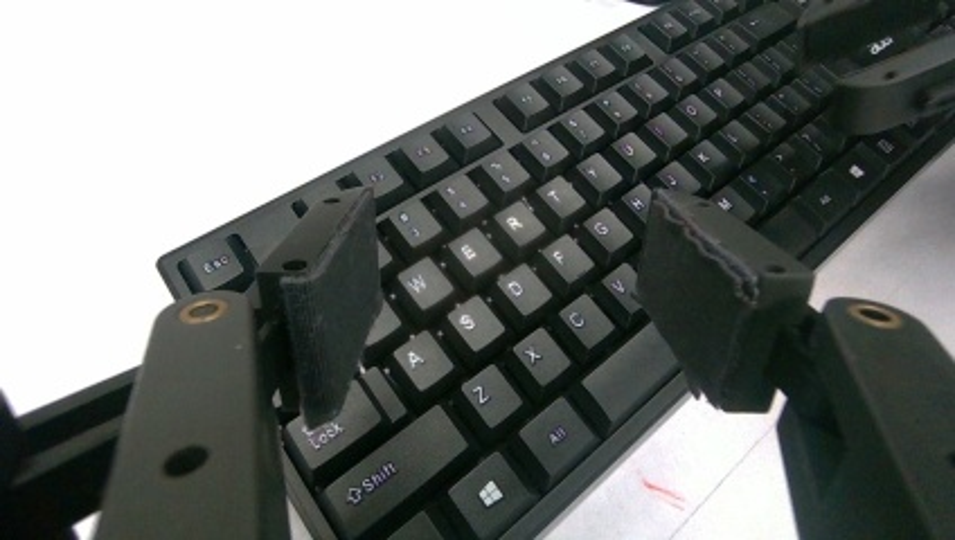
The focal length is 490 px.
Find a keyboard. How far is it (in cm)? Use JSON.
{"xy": [519, 381], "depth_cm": 14.3}
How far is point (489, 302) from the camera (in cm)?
15.3
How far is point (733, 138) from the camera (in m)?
0.194
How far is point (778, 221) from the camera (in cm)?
17.8
